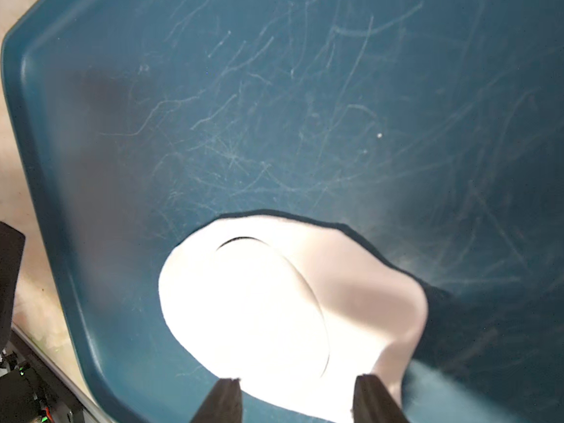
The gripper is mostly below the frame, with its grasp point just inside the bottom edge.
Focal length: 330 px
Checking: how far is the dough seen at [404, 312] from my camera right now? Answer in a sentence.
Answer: Its depth is about 10.6 cm.
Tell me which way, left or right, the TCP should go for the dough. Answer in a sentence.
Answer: I'd say right.
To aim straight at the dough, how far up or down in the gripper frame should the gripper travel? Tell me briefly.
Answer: 1.4 cm up in the wrist view.
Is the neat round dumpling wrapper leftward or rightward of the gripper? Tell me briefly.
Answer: My answer: left.
